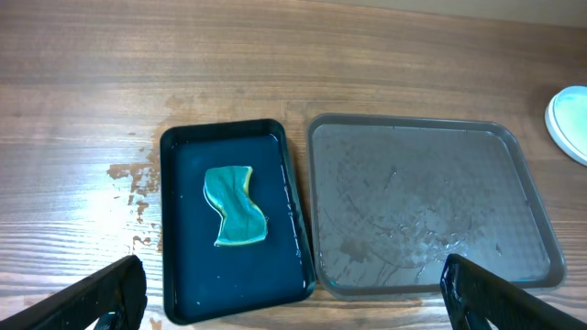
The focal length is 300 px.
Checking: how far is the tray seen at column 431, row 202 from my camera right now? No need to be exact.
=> I'd estimate 49 cm.
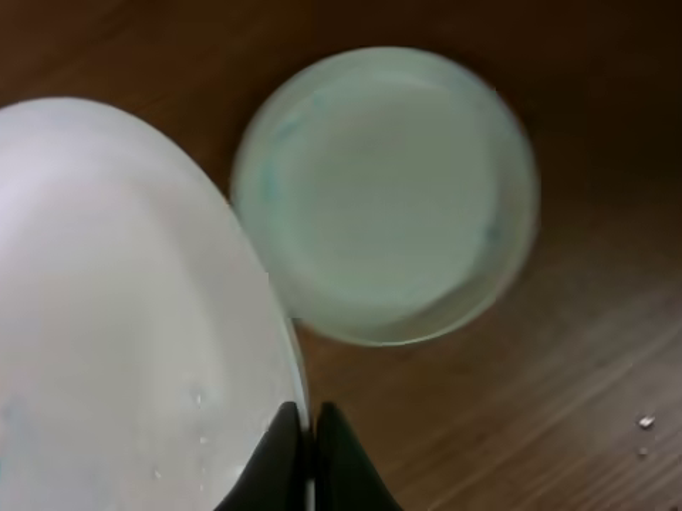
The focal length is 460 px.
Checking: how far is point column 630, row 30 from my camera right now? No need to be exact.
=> I'd estimate 32 cm.
